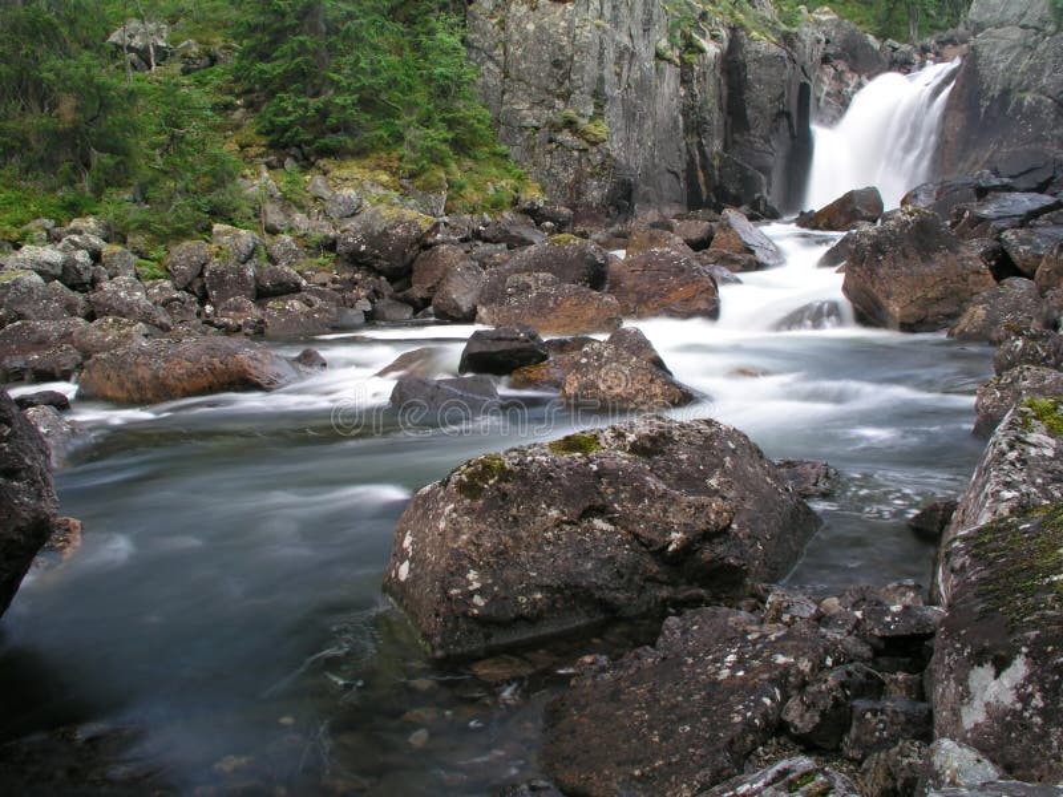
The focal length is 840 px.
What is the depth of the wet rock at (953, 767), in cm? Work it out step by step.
Edges: (915, 790), (1001, 774)
Physical size ≈ 26.9 cm
Size in the image = √((1001 - 915)² + (790 - 774)²) = 87 px
Distance from the camera = focal length · physical size / size in the image = 840 · 26.9 / 87 = 259.7 cm
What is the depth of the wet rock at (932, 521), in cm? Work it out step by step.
Edges: (948, 499), (923, 540)
Physical size ≈ 34.2 cm
Size in the image = √((948 - 923)² + (540 - 499)²) = 48 px
Distance from the camera = focal length · physical size / size in the image = 840 · 34.2 / 48 = 598.5 cm
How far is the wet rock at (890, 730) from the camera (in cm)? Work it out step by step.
Edges: (844, 735), (930, 734)
Physical size ≈ 32.6 cm
Size in the image = √((930 - 844)² + (735 - 734)²) = 86 px
Distance from the camera = focal length · physical size / size in the image = 840 · 32.6 / 86 = 318.4 cm
